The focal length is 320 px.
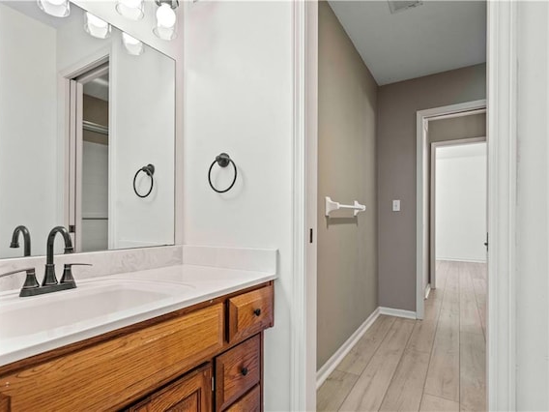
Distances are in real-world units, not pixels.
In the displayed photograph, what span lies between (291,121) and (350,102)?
1.43 m

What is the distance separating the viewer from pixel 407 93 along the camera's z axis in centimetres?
327

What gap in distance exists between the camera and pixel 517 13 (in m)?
0.68

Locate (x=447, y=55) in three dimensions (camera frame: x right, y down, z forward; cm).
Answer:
(153, -133, 281)

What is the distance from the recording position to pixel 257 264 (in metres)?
1.36

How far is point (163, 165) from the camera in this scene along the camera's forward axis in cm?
156

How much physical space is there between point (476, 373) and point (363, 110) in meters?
2.18

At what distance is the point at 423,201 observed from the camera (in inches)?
129

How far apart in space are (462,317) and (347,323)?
1.48m

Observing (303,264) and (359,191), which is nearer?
(303,264)

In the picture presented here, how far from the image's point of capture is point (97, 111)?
131 cm

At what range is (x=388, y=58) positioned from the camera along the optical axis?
2861mm

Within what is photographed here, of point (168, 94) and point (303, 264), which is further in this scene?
point (168, 94)

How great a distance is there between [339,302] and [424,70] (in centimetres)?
237

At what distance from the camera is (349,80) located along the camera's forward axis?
8.36 ft

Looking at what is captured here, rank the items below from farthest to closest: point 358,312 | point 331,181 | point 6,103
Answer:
point 358,312
point 331,181
point 6,103

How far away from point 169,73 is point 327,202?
1.17 meters

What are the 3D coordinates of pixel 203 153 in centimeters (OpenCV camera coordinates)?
(-35, -26, 157)

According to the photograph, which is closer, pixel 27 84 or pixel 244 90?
pixel 27 84

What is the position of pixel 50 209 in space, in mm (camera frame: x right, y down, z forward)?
(-800, 12, 1132)

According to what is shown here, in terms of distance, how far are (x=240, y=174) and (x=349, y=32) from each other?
177 centimetres

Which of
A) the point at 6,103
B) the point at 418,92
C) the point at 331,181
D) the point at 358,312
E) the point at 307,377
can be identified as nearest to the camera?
the point at 6,103

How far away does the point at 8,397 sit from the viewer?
1.79ft
